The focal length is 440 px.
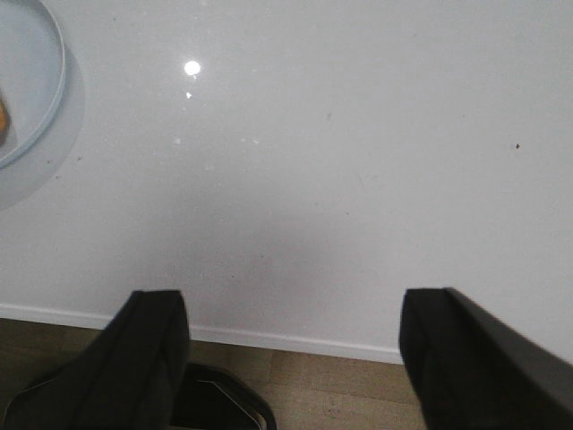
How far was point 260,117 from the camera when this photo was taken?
354 millimetres

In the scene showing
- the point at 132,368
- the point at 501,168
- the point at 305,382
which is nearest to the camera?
the point at 132,368

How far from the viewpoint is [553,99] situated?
36.0 cm

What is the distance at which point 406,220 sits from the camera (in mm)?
334

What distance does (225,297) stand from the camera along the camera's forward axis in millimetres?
319

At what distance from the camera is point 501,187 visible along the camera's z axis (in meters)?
0.341

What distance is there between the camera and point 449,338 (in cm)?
9.0

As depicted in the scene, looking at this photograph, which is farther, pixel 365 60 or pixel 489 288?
pixel 365 60

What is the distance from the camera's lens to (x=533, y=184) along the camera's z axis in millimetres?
342

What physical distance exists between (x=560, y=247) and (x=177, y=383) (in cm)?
32.5

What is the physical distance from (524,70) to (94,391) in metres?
0.398

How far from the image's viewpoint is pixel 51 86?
35.8 centimetres

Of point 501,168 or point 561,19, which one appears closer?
point 501,168

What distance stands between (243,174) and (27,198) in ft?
0.534

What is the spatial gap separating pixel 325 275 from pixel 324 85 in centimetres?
15.4

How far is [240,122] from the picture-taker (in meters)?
0.353

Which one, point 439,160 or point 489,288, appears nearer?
point 489,288

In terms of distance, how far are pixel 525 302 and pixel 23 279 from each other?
36.1 cm

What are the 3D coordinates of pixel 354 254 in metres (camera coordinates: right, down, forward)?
(0.052, 0.037, 0.327)

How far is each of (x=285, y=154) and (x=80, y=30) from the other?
20.4 centimetres

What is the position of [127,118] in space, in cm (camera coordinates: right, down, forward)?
(-12.4, -6.8, 35.3)

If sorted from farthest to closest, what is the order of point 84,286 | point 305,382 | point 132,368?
point 305,382 → point 84,286 → point 132,368

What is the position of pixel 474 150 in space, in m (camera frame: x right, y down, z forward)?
(0.150, -0.042, 0.348)
